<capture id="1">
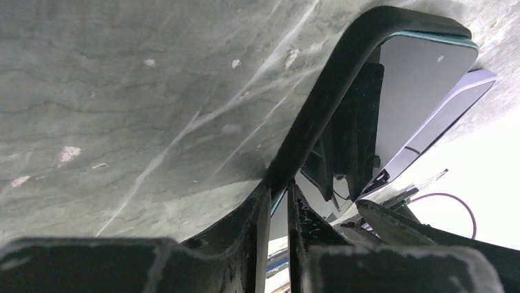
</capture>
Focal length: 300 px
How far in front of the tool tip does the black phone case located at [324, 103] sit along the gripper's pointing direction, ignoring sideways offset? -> about 0.2 inches
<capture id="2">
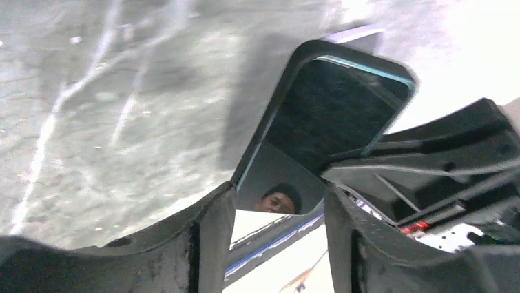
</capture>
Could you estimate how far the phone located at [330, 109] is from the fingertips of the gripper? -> about 2.0 inches
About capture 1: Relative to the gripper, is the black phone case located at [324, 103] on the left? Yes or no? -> no
